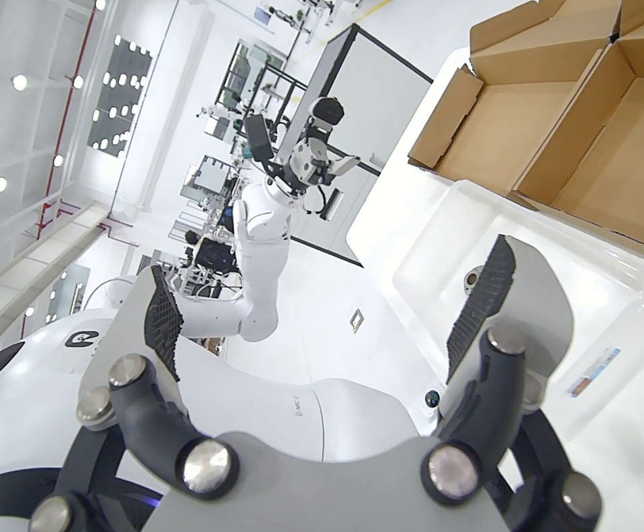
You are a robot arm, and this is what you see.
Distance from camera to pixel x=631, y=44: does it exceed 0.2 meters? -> Yes
